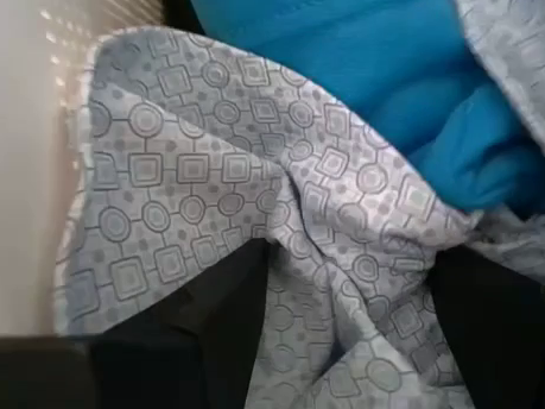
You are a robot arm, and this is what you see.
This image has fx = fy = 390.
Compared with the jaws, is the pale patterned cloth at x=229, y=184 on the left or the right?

left

